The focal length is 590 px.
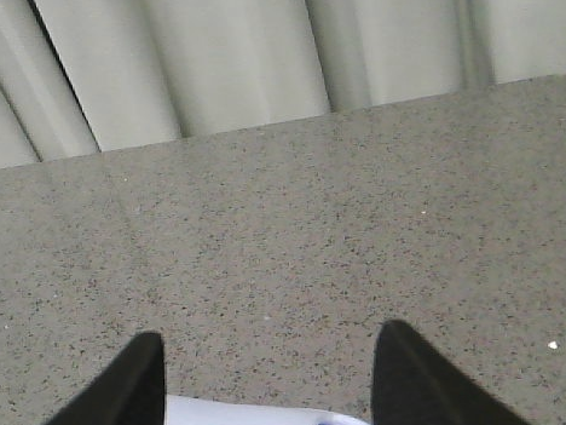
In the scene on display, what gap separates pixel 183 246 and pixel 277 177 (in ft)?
0.369

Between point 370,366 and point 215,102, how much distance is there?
1.259 feet

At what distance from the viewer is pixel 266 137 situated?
0.603 metres

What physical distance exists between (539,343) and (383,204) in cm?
16.8

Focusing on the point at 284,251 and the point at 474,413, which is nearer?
the point at 474,413

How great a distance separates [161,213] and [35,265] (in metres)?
0.113

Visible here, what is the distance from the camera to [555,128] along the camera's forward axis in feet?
1.657

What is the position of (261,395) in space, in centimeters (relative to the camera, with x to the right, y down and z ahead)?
(-1.2, 10.5, 34.1)

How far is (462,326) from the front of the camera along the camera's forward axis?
13.84 inches

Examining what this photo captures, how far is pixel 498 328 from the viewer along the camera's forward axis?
1.133ft

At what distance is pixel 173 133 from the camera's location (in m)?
0.645

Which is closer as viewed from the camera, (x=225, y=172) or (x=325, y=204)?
(x=325, y=204)

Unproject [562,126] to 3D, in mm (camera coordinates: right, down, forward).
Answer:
(235, -72, 506)

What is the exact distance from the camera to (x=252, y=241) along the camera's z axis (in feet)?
1.518

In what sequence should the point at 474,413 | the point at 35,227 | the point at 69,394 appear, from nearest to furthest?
the point at 474,413 → the point at 69,394 → the point at 35,227

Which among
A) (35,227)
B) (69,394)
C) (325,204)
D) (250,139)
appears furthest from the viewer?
(250,139)

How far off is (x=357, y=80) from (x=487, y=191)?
216 millimetres

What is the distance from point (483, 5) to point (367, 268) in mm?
314

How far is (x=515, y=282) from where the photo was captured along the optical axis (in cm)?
37.2

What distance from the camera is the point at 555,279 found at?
36.7 cm

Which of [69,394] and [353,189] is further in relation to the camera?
[353,189]

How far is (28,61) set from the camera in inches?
23.65

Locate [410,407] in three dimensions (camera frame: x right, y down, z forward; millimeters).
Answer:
(20, 30, 92)
